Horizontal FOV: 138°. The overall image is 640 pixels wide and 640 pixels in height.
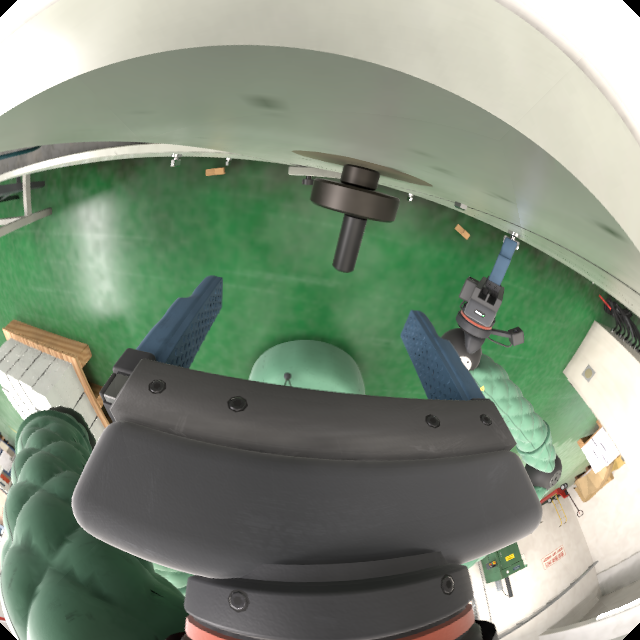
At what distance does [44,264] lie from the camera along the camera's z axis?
84.9 centimetres

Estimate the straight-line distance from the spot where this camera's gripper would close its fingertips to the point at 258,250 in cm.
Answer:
82.8

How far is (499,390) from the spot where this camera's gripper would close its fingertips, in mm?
433

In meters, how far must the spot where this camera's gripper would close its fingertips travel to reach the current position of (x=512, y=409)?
0.49

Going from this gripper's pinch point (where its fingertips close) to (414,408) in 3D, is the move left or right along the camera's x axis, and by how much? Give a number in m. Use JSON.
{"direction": "right", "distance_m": 0.027}

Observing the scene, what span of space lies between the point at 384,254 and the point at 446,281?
0.30m

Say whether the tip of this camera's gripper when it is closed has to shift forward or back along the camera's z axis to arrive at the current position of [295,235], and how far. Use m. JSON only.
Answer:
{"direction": "forward", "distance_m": 0.737}

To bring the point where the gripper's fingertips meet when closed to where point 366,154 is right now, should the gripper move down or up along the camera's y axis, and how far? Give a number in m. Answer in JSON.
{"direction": "up", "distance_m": 0.051}

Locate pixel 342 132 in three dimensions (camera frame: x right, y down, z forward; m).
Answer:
(0.005, -0.042, 0.049)

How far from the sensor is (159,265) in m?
0.92

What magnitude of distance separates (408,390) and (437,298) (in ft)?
1.79

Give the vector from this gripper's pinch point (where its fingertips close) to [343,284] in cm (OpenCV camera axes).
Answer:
(9.0, -12.7, 84.1)

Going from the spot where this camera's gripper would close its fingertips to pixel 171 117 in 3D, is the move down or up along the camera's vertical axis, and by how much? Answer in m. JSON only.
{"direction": "up", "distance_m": 0.040}

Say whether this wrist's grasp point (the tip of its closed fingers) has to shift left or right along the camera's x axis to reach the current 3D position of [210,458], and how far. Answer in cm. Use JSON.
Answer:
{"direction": "left", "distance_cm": 2.0}

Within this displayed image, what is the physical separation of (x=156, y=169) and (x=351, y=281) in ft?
2.80

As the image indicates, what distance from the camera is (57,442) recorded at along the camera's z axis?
0.374 ft

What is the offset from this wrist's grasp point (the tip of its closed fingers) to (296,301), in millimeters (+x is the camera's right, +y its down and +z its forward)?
(-90, -65, 875)

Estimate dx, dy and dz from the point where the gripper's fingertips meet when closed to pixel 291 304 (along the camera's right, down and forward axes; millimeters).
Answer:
(-110, -54, 881)

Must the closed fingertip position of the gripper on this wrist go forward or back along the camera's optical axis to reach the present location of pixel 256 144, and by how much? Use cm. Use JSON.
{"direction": "back", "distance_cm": 3.7}

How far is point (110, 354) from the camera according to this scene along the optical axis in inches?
45.77
